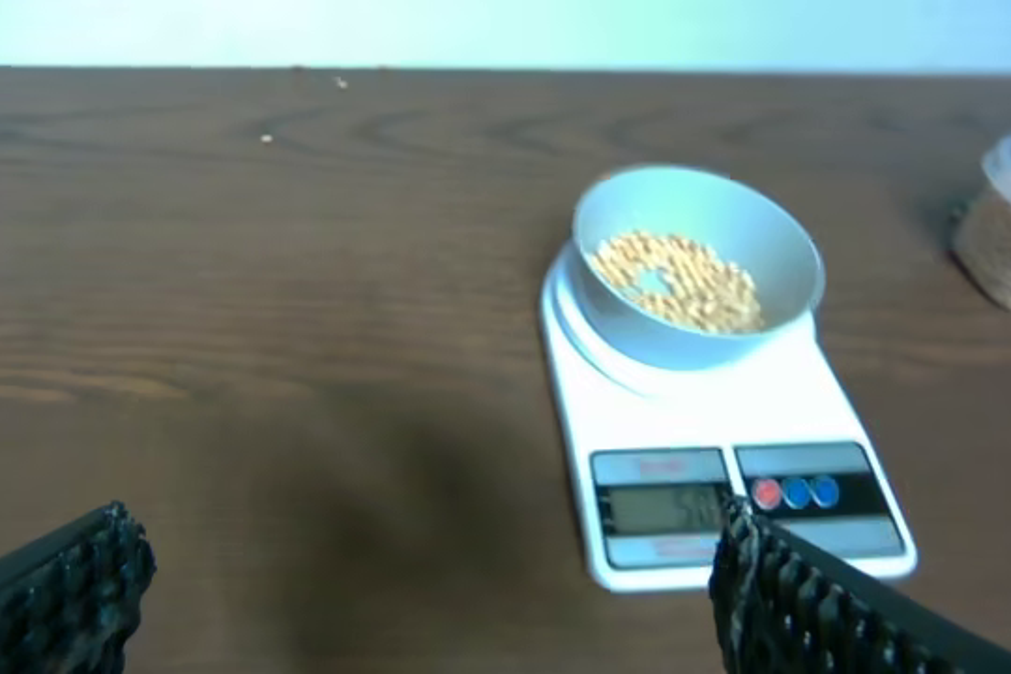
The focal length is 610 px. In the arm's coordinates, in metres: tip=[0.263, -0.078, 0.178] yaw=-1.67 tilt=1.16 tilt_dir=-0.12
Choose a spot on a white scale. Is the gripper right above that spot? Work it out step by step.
White scale: at (712, 467)
Going straight down, the gripper lands: below the picture
Offset right in the picture ≈ 0.143 m
Offset up in the picture ≈ 0.106 m
Picture right, in the arm's axes = (cos(yaw), sin(yaw)) = (cos(-1.67), sin(-1.67)) = (-0.099, -0.995)
Picture up, in the arm's axes = (-sin(yaw), cos(yaw)) = (0.995, -0.099)
Move = offset right × picture right + offset up × picture up = 0.143 × (-0.099, -0.995) + 0.106 × (0.995, -0.099) = (0.091, -0.153) m
Target = tip + move = (0.263, -0.078) + (0.091, -0.153) = (0.354, -0.231) m
Distance to move = √(0.091² + (-0.153)²) = 0.178 m
Lined up (within 0.02 m)? 0.178 ≥ 0.02, so no
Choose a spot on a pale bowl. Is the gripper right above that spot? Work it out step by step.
Pale bowl: at (697, 263)
Going straight down, the gripper lands: below the picture
Offset right in the picture ≈ 0.154 m
Offset up in the picture ≈ 0.216 m
Picture right, in the arm's axes = (cos(yaw), sin(yaw)) = (cos(-1.67), sin(-1.67)) = (-0.099, -0.995)
Picture up, in the arm's axes = (-sin(yaw), cos(yaw)) = (0.995, -0.099)
Move = offset right × picture right + offset up × picture up = 0.154 × (-0.099, -0.995) + 0.216 × (0.995, -0.099) = (0.200, -0.175) m
Target = tip + move = (0.263, -0.078) + (0.200, -0.175) = (0.463, -0.253) m
Distance to move = √(0.200² + (-0.175)²) = 0.266 m
Lined up (within 0.02 m)? 0.266 ≥ 0.02, so no
